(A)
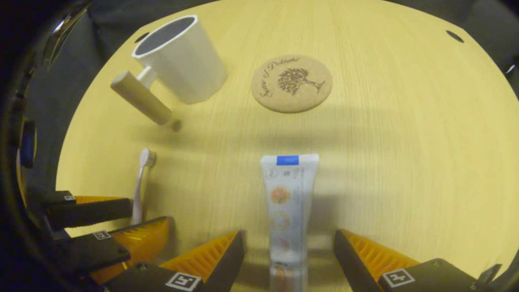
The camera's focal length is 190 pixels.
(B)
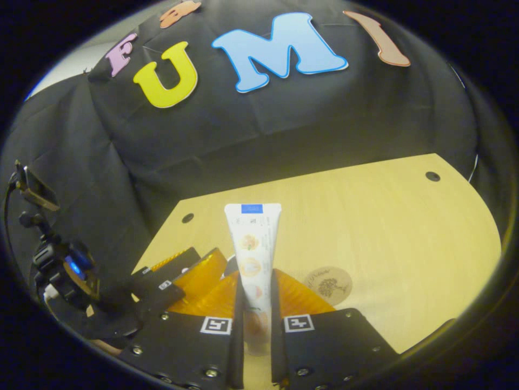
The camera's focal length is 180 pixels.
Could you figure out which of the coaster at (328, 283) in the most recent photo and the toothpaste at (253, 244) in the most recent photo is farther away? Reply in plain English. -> It would be the coaster.
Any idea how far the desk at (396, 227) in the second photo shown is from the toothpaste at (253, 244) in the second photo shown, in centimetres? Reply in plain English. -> My estimate is 35.7 centimetres.
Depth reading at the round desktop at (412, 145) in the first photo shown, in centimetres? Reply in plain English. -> Around 14.5 centimetres.
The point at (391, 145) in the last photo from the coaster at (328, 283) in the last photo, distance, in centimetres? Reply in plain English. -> roughly 51.7 centimetres
